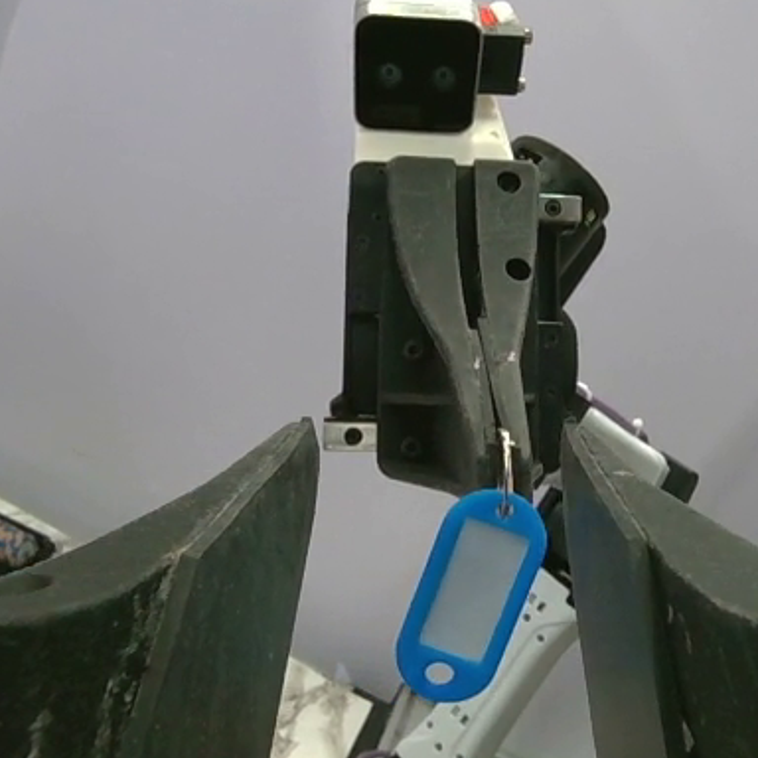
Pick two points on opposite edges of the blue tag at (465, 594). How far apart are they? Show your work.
Real size ≈ 2.2 cm
Edge pixels: (424, 577), (519, 616)
Apparent size = √((519 - 424)² + (616 - 577)²) = 103 px
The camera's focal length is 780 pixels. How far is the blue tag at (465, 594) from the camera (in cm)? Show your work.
Depth = focal length × real size / apparent size = 780 × 2.2 / 103 = 16.7 cm
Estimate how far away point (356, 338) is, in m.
0.254
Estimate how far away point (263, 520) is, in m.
0.113
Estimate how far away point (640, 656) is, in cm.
8.5
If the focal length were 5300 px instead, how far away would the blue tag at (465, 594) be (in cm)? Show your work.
Depth = focal length × real size / apparent size = 5300 × 2.2 / 103 = 113.2 cm
